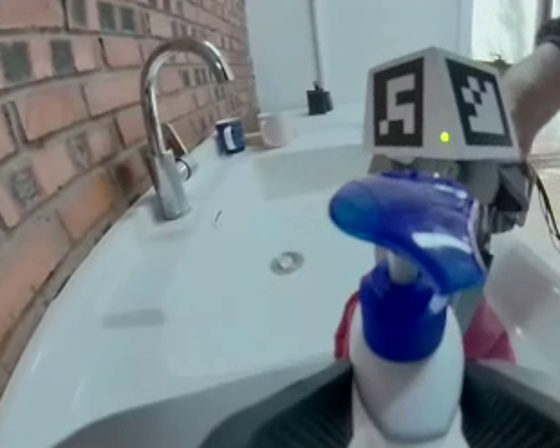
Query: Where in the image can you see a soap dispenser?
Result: x=405, y=373
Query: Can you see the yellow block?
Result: no
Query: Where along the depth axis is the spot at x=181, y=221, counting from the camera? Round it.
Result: 0.5 metres, roughly.
